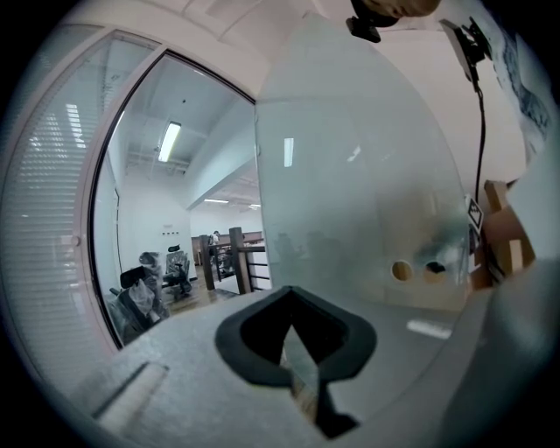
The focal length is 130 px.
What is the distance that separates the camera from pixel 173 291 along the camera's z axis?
6.018 ft

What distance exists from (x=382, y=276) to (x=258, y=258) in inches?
54.26

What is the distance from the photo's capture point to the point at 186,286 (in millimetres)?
2047

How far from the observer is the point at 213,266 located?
289.8 cm

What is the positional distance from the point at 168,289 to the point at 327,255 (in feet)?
9.45

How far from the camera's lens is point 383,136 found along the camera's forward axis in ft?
1.43

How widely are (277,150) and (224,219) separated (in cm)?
350.4

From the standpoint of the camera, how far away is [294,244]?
687mm

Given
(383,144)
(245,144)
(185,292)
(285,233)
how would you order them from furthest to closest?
(185,292) > (245,144) > (285,233) > (383,144)

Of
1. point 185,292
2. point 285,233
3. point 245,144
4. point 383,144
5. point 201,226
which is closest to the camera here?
point 383,144

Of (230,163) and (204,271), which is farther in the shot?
(204,271)

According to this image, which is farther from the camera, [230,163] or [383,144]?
[230,163]

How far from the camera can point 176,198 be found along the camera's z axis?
9.654 feet

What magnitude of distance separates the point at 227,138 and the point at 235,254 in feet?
5.99

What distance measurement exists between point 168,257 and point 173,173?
2316 mm

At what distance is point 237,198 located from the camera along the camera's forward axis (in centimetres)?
407.2

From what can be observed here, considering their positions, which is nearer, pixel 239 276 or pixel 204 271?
pixel 239 276

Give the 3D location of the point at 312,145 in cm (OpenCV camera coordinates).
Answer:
(14.3, -38.4, 60.6)

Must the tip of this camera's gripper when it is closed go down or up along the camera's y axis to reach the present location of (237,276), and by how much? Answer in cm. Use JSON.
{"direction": "down", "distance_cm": 70.2}

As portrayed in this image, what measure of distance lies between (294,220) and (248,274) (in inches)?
52.05

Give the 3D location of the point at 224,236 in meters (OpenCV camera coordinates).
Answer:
(-1.756, 0.444, 3.662)

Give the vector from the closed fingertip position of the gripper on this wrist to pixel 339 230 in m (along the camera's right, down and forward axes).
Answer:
(0.233, -0.014, 0.447)

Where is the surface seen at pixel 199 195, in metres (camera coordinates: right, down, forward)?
(-1.802, -0.552, 2.484)

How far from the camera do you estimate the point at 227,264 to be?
122.97 inches

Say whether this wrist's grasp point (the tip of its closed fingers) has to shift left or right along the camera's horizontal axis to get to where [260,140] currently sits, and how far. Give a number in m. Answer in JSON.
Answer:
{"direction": "left", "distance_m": 0.175}

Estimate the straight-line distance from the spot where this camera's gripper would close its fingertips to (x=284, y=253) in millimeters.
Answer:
625

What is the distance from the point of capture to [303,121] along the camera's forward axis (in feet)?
2.07
